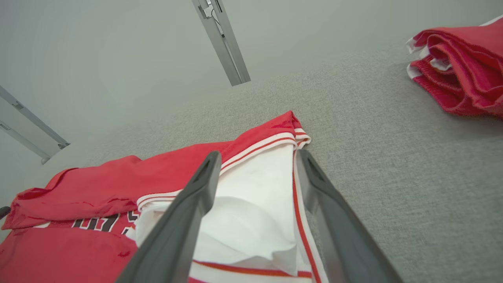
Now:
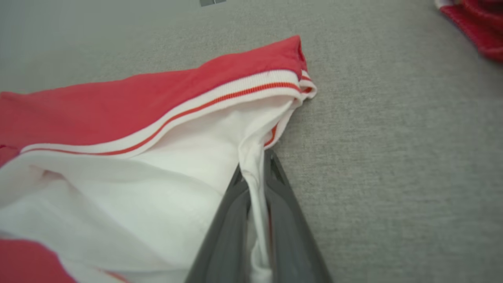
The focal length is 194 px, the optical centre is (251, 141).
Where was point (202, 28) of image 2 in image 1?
[244, 108]
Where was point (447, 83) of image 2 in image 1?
[420, 135]
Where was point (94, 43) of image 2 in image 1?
[162, 121]
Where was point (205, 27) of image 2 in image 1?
[246, 106]
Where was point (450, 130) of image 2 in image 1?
[425, 167]
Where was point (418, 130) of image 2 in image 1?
[403, 169]
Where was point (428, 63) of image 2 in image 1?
[406, 121]
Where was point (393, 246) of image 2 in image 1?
[395, 243]
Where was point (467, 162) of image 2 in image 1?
[437, 186]
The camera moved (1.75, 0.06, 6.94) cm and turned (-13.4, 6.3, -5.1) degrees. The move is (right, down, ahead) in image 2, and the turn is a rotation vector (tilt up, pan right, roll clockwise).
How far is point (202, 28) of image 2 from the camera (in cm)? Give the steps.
Same point in image 1: (244, 108)
Lens distortion: small
Without the rotation = (244, 108) rotated by (13.4, -6.3, 5.1) degrees = (226, 56)
Shift in y = 56 − 28 = 28 px
Pixels from centre = 56 − 141 = -85 px
Depth = (focal length × move down − pixels from centre × move ahead) / shift = (194 × 0.06 − (-85) × 6.94) / 28 = (11.64 − (-589.9)) / 28 = 601.54 / 28 = 21.5 cm
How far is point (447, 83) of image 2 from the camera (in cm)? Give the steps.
Same point in image 1: (420, 135)
Lens distortion: too large to triangulate
Depth by eye ≈ 10.8 cm
